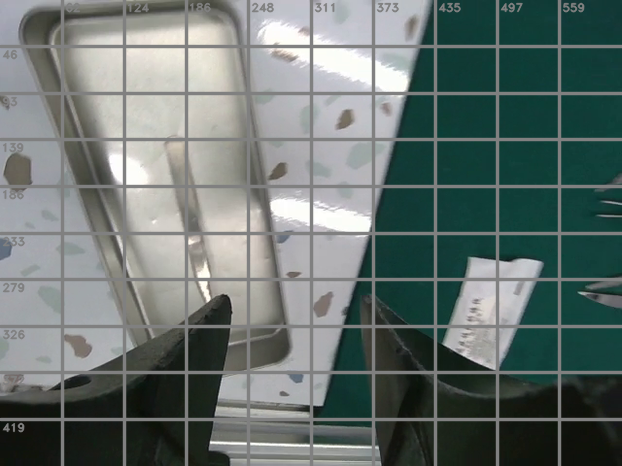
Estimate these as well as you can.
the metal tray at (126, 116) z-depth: 7.5 inches
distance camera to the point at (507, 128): 9.5 inches
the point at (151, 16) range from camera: 7.0 inches
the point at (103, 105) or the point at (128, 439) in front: the point at (128, 439)
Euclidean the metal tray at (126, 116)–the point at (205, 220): 2.7 inches
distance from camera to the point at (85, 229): 8.2 inches
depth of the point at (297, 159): 8.6 inches
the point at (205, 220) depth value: 8.7 inches
